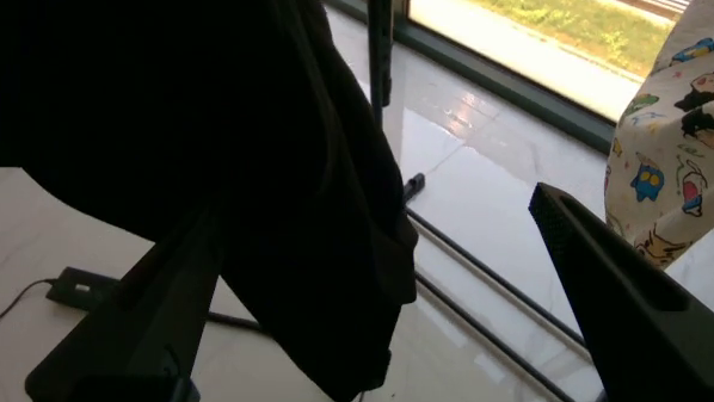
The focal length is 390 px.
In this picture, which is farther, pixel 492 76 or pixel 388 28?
pixel 492 76

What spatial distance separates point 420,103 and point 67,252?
1028 millimetres

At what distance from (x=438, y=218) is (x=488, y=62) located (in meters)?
0.530

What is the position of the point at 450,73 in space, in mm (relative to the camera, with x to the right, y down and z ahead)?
(273, -374, 1139)

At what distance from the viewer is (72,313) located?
0.941m

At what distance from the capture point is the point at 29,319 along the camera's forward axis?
0.938 m

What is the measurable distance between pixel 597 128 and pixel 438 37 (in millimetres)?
534

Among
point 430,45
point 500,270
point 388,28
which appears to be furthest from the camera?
point 430,45

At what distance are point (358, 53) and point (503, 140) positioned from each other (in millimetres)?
581

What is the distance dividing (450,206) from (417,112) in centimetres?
30.9

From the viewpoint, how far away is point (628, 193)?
0.315m

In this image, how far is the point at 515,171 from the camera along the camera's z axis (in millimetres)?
927

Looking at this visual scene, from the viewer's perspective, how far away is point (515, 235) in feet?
2.754

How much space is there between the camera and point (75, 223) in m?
1.049

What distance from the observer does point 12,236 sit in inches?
41.21

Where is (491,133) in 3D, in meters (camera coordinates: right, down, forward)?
(0.342, -0.174, 0.996)

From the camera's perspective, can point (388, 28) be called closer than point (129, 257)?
Yes

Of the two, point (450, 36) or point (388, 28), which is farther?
point (450, 36)

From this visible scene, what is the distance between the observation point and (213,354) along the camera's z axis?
2.830 feet

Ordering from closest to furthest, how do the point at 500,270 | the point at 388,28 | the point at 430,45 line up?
the point at 388,28
the point at 500,270
the point at 430,45

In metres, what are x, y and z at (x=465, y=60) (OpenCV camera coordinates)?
(0.311, -0.406, 1.123)

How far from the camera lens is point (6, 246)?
103.3 centimetres

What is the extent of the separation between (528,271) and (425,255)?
0.213m
